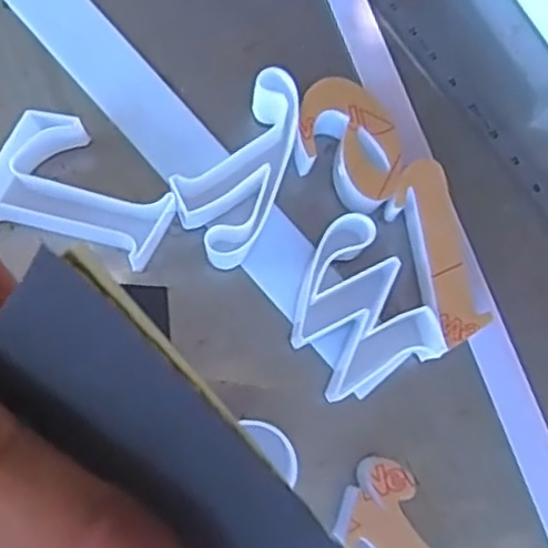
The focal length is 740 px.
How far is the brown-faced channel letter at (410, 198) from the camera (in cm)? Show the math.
Edge pixels: (312, 85), (492, 319)
Physical span ≈ 21.1 cm
Apparent span = √((492 − 312)² + (319 − 85)²) = 295 px
Depth = focal length × physical span ÷ apparent span = 740 × 21.1 ÷ 295 = 52.9 cm
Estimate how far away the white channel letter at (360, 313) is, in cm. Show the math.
Edge pixels: (343, 214), (434, 358)
Physical span ≈ 11.8 cm
Apparent span = √((434 − 343)² + (358 − 214)²) = 170 px
Depth = focal length × physical span ÷ apparent span = 740 × 11.8 ÷ 170 = 51.4 cm
